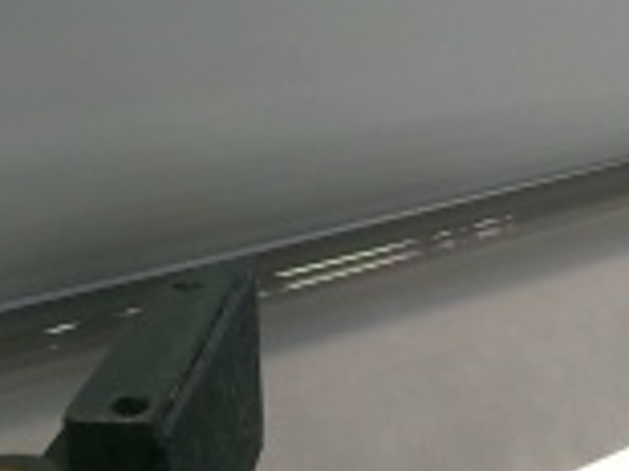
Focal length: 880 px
<question>Is the spot at 586,460 nearer the camera than the spot at 529,209 is?</question>
<answer>Yep.</answer>
<question>Report the depth value at the spot at 91,99.</question>
<answer>5.0 inches.</answer>
<question>I want to know how far the spot at 204,395 is from the spot at 586,460.</question>
<answer>3.7 inches.</answer>
